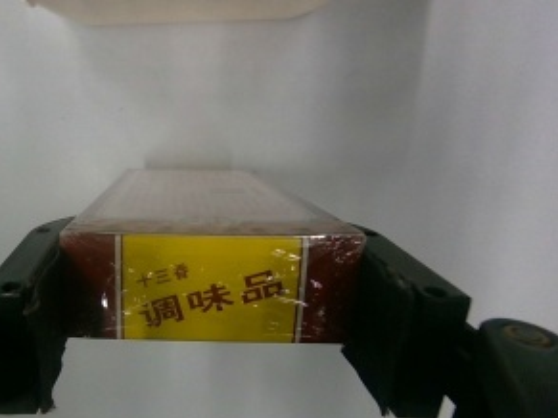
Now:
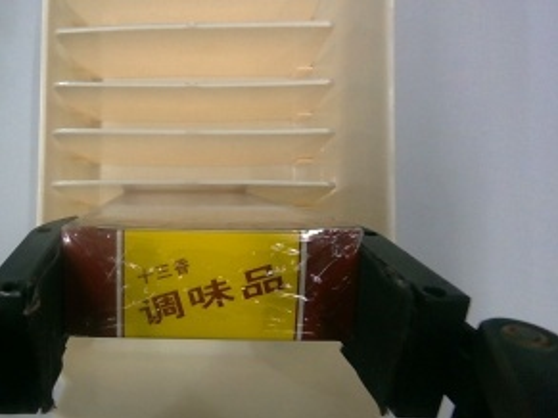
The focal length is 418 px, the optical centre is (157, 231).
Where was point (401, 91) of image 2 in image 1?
out of view
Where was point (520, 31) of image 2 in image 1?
out of view
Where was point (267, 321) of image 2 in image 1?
moved
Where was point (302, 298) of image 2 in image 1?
moved
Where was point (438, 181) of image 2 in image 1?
out of view
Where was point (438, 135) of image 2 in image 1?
out of view
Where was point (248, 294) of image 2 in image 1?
moved
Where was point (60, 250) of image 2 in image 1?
on the gripper
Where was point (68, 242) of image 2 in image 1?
on the gripper
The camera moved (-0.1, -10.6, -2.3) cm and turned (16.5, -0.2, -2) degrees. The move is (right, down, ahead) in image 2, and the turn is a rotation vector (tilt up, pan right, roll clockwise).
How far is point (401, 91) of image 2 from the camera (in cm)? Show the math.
Match in image 1: out of view, so can't triangulate
Depth ≈ 23.5 cm
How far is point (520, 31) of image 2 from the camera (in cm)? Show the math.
Match in image 1: out of view, so can't triangulate
Depth ≈ 23.0 cm
